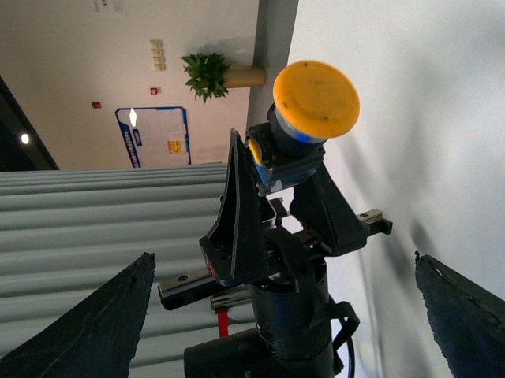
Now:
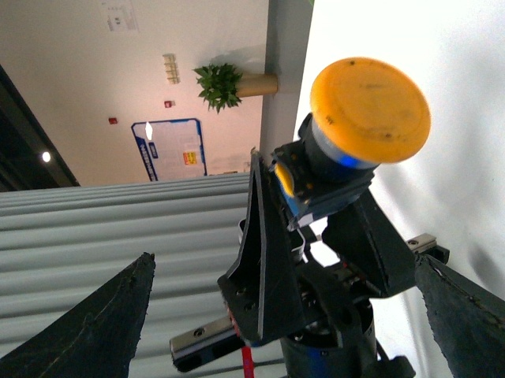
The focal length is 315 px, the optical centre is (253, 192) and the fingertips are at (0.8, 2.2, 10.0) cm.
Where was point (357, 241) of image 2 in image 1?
[315, 209]
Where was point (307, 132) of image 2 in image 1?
[272, 115]
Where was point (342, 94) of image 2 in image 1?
[295, 87]
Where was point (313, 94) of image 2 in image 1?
[275, 86]
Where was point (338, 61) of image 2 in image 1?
[295, 60]
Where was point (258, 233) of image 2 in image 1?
[234, 199]
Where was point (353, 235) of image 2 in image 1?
[312, 204]
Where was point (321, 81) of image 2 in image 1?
[281, 77]
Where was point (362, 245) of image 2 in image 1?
[318, 211]
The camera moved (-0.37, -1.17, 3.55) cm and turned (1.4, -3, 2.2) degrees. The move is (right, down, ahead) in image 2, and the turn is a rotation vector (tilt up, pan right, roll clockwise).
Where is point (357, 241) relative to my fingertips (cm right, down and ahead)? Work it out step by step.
In image 1: (315, 209)
Lens distortion: small
Without the rotation = (315, 209) rotated by (-1.4, 3, -2.2) degrees = (333, 214)
Shift in y = 214 - 241 = -27 px
Pixels from centre = 214 - 192 = 22 px
Depth = (focal length * move down - pixels from centre * move ahead) / shift = (315 * (-1.17) - 22 * 3.55) / (-27) = (-368.55 - 78.1) / (-27) = -446.65 / (-27) = 16.5 cm
Right of the camera = (x - centre x) * depth / focal length = (357 - 253) * 16.5 / 315 = 5.4 cm
Down from the camera = (y - centre y) * depth / focal length = (241 - 192) * 16.5 / 315 = 2.6 cm
From the fingertips = (right, down, depth) - fingertips = (5.4, 2.6, 16.5) - (0.8, 2.2, 10.0) = (4.6, 0.4, 6.5) cm
Between the fingers? no
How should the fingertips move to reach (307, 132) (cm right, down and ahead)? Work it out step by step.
In image 1: (272, 115)
Lens distortion: small
Without the rotation = (272, 115) rotated by (-1.4, 3, -2.2) degrees = (286, 122)
Shift in x = 286 - 307 = -21 px
Pixels from centre = 286 - 253 = 33 px
Depth = (focal length * move right - pixels from centre * move ahead) / shift = (315 * (-0.37) - 33 * 3.55) / (-21) = (-116.55 - 117.15) / (-21) = -233.7 / (-21) = 11.1 cm
Right of the camera = (x - centre x) * depth / focal length = (307 - 253) * 11.1 / 315 = 1.9 cm
Down from the camera = (y - centre y) * depth / focal length = (132 - 192) * 11.1 / 315 = -2.1 cm
From the fingertips = (right, down, depth) - fingertips = (1.9, -2.1, 11.1) - (0.8, 2.2, 10.0) = (1.1, -4.3, 1.1) cm
Between the fingers? no
